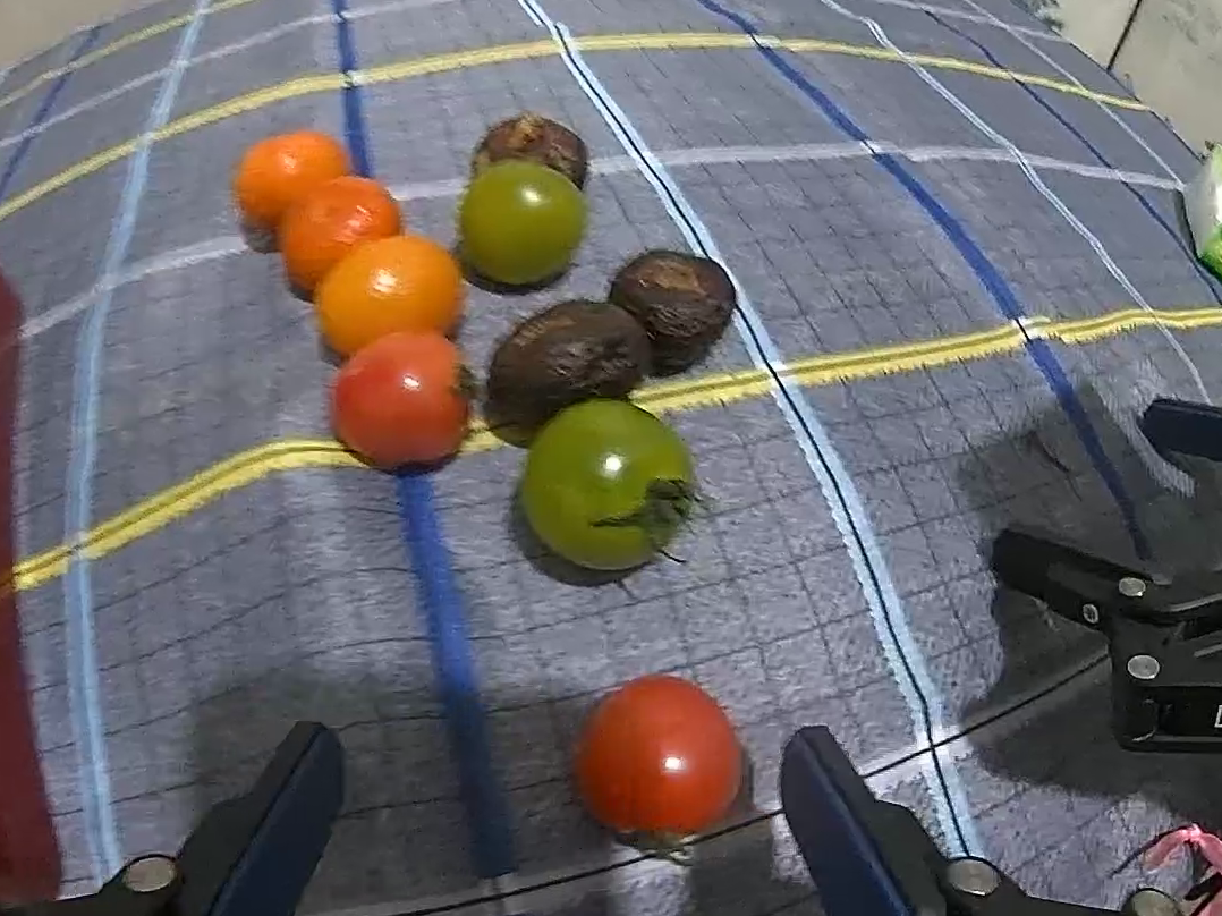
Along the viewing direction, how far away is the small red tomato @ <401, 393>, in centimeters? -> about 15.0 cm
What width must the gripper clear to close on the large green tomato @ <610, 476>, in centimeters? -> about 3.5 cm
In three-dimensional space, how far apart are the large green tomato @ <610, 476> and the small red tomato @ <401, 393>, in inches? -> about 2.0 in
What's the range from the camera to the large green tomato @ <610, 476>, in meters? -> about 0.134 m
